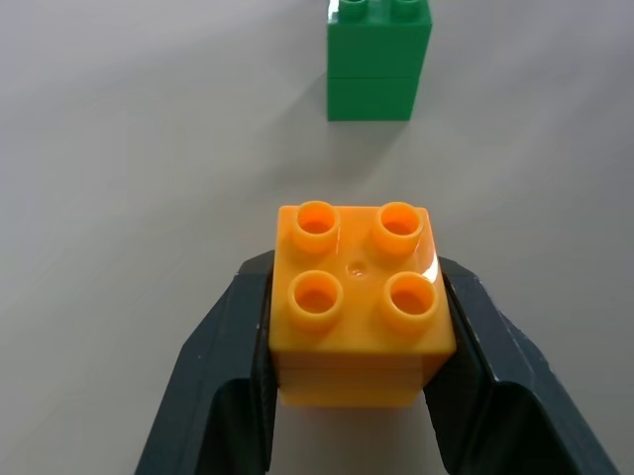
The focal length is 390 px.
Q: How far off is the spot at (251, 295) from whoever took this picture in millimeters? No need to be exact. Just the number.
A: 72
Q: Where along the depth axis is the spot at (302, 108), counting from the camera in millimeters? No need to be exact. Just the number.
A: 157
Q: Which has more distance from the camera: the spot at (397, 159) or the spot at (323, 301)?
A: spot at (397, 159)
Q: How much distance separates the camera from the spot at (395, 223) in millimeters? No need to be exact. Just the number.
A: 81
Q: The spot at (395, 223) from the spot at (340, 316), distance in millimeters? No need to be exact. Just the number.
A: 24
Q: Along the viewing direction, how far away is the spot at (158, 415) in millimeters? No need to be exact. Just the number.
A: 56
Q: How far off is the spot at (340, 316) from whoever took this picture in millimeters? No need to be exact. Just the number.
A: 69
